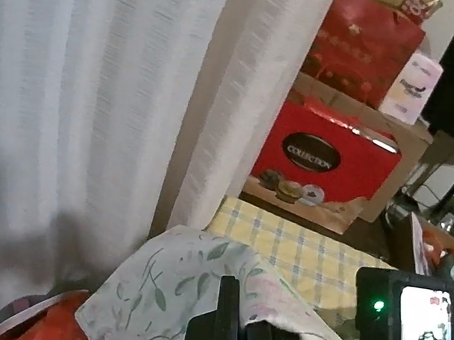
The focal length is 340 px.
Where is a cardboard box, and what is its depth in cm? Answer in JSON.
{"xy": [377, 150], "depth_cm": 61.7}
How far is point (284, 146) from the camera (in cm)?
65.4
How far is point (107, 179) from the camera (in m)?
0.330
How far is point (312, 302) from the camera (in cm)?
35.9
